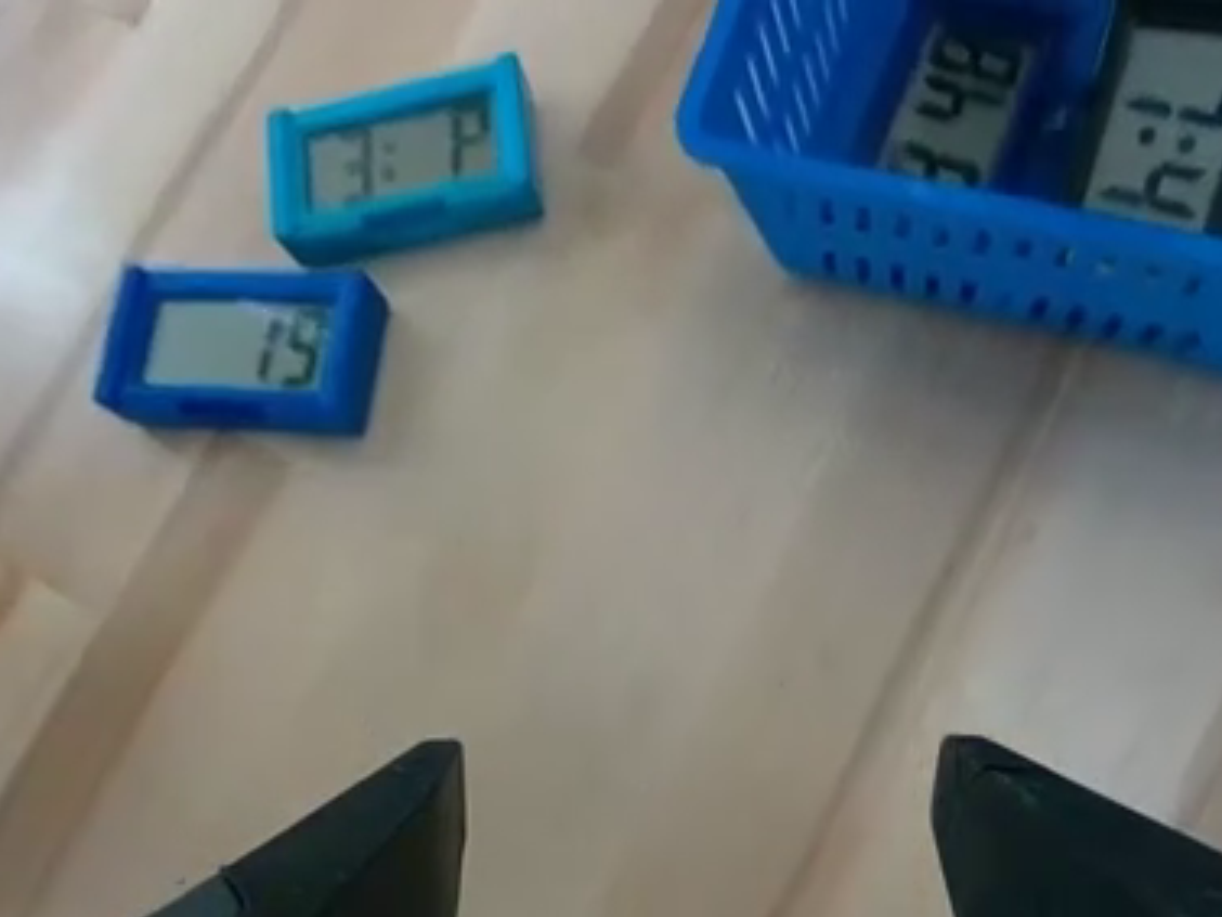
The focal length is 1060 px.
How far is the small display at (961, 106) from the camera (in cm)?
22.0
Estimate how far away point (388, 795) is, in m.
0.090
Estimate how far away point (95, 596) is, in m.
0.248
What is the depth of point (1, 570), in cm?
25.5
